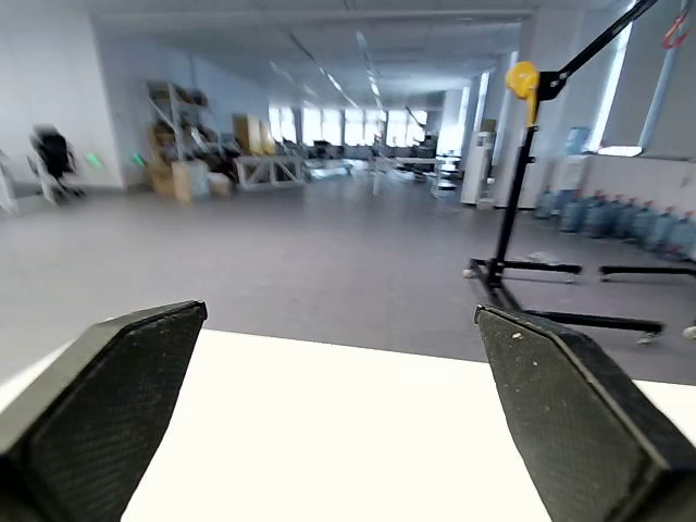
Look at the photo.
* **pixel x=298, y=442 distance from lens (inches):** 12.8
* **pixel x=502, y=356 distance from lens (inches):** 3.4
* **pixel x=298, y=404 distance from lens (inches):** 14.6
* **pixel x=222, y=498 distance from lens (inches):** 10.7
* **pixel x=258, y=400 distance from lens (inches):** 14.6
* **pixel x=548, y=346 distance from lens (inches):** 2.7
